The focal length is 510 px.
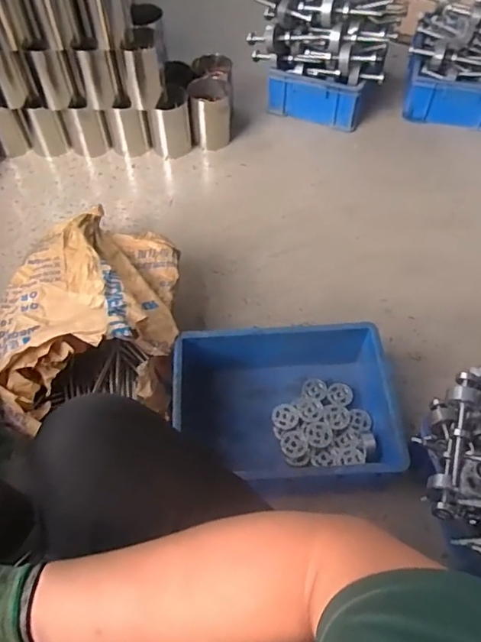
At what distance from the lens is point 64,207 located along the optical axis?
54.35 inches

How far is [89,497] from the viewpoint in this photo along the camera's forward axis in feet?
1.628

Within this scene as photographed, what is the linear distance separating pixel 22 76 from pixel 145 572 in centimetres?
133.3

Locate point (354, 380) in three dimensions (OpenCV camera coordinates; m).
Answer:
(0.242, 0.127, 1.078)

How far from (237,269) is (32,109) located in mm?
721

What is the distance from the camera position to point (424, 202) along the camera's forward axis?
1.412 metres

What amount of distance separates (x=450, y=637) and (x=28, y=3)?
4.623 ft

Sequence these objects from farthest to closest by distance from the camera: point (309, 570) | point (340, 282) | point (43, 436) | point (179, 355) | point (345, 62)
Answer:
point (345, 62)
point (340, 282)
point (179, 355)
point (43, 436)
point (309, 570)

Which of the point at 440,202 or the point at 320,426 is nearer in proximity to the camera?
the point at 320,426

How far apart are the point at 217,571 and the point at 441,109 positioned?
1.514 m

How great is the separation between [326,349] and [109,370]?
1.482 feet

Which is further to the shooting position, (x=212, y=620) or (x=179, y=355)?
(x=179, y=355)

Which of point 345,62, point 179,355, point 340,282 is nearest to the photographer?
point 179,355

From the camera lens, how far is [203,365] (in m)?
1.015

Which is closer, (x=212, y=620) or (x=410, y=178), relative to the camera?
(x=212, y=620)

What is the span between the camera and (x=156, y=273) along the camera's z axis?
1.082 metres

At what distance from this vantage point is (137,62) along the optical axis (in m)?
1.268

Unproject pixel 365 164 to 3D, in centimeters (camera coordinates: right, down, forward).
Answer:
(37.0, -46.3, 150.6)

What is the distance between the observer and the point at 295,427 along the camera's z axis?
0.998 metres

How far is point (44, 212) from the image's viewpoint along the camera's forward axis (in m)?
1.399

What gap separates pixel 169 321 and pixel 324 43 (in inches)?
37.85

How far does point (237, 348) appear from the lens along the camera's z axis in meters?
1.028

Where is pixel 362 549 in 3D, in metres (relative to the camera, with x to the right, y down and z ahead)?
(0.085, 0.160, 0.355)
